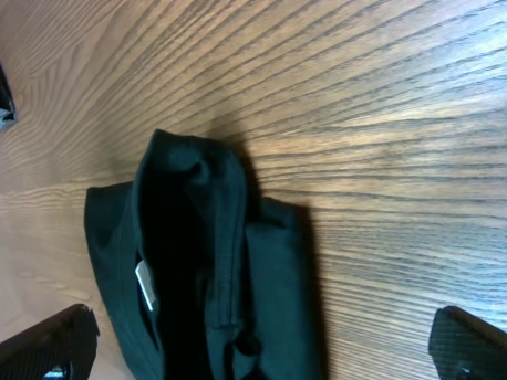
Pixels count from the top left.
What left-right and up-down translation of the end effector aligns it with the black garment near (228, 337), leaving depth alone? 0.9 inches to the left, 4.1 inches down
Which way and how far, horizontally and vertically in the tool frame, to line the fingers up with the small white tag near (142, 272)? 2.8 inches to the left, 2.3 inches down
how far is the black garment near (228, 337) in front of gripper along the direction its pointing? 3.7 inches
